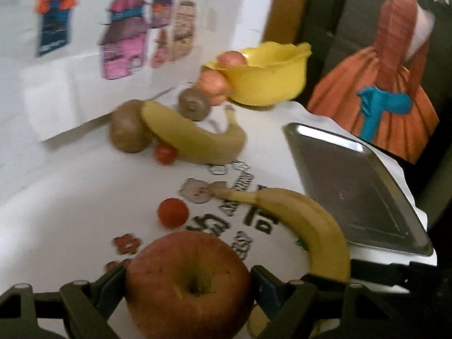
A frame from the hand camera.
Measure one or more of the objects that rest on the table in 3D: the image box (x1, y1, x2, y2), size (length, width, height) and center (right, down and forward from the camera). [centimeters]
red cherry tomato: [157, 198, 189, 229], [2.5, 1.9, 1.8], [-4.5, 3.8, 21.9] cm

